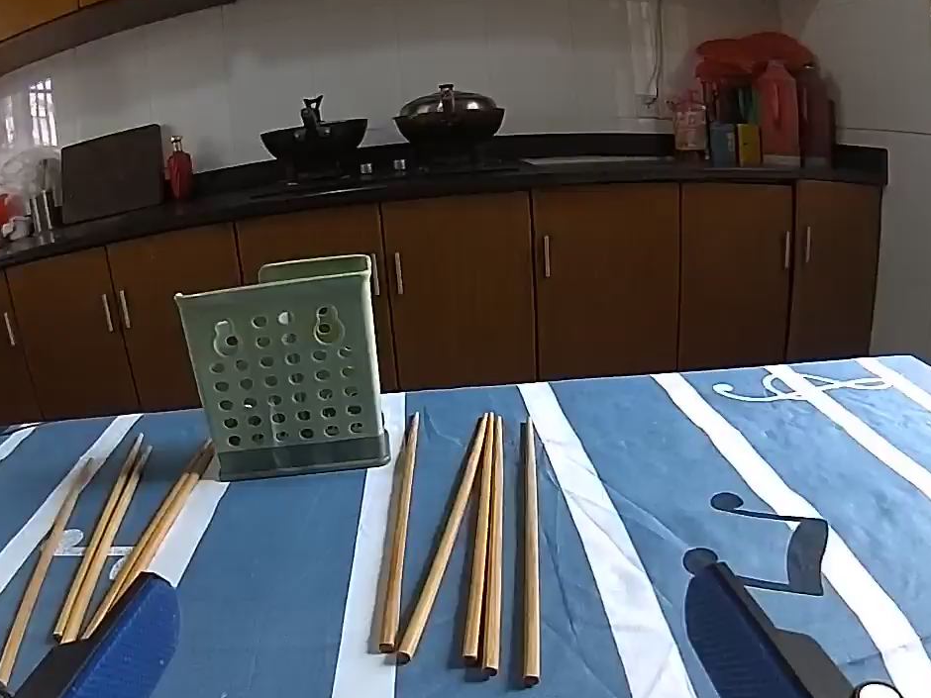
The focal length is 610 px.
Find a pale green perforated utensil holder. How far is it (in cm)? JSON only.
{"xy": [283, 351], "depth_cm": 40.7}
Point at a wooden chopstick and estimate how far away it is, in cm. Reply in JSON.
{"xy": [470, 467], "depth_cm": 42.7}
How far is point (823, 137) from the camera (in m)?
1.613
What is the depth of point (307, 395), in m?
0.423
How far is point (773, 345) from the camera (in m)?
1.668
